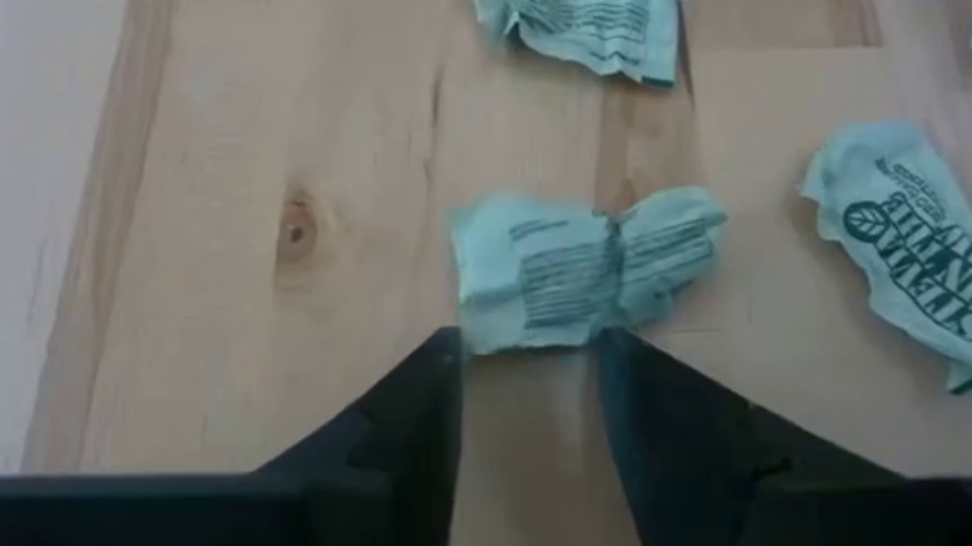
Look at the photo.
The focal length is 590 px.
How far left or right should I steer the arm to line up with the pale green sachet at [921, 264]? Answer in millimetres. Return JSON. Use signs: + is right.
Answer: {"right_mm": 73}
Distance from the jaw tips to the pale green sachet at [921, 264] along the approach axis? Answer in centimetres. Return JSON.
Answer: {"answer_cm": 0.6}
